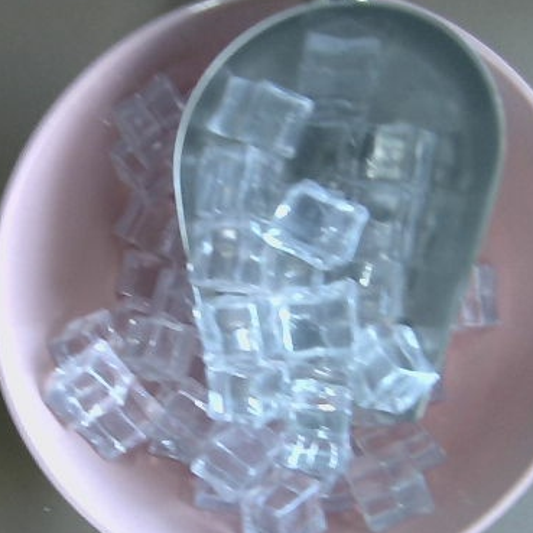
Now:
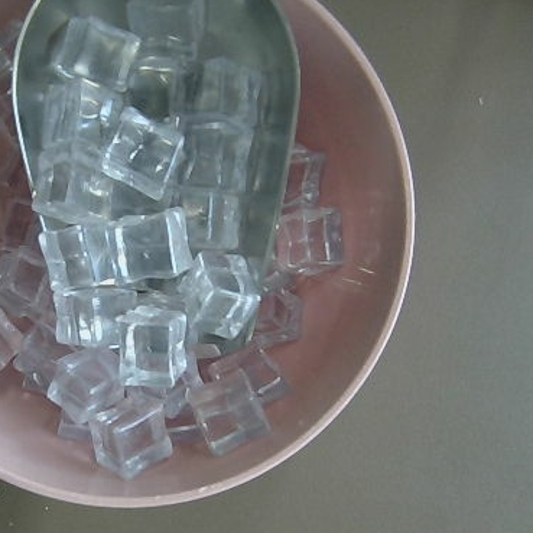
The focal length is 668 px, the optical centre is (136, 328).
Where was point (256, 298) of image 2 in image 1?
[434, 376]
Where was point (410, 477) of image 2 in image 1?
out of view
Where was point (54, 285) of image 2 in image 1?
[208, 358]
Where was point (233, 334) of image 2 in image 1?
[399, 409]
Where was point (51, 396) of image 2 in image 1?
[195, 470]
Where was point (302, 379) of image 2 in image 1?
[458, 448]
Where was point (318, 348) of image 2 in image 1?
[472, 415]
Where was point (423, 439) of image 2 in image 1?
out of view
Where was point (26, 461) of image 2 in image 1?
out of view
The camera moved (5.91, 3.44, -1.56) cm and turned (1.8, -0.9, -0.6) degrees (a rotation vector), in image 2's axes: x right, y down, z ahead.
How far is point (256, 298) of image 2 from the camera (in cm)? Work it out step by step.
Same point in image 1: (434, 376)
Lens distortion: small
With the camera's turn undone = (434, 376) rotated by (-1.8, 0.9, 0.6) degrees = (447, 401)
Shift in x = 447 - 256 = 191 px
Pixels from centre = 447 - 136 = 311 px
Depth = (focal length * move right - pixels from centre * move ahead) / shift = (668 * 5.91 - 311 * (-1.56)) / 191 = (3947.88 - (-485.16)) / 191 = 4433.04 / 191 = 23.2 cm
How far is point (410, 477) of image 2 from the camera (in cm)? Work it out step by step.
Same point in image 1: out of view, so can't triangulate
Depth ~ 32.6 cm
